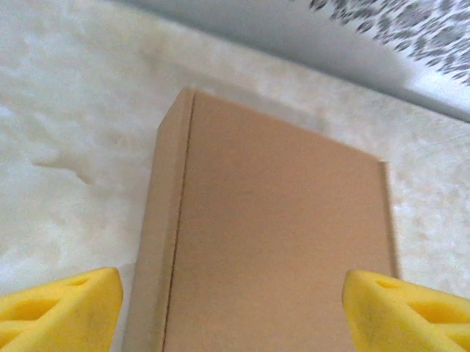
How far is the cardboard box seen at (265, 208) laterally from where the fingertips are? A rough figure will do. 16 mm right
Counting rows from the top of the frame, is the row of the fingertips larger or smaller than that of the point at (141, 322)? smaller
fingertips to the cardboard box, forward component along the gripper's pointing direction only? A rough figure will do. about 53 mm
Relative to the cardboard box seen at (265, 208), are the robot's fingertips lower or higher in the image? lower
